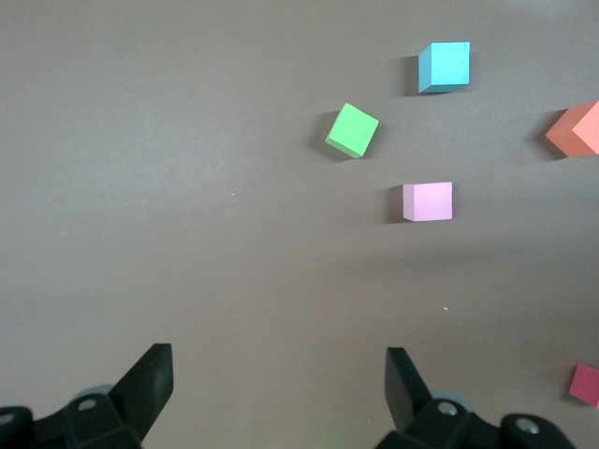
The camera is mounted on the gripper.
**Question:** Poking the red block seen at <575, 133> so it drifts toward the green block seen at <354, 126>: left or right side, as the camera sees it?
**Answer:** right

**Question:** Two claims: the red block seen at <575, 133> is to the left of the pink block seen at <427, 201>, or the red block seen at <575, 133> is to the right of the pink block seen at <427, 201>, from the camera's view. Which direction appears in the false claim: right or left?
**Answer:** left

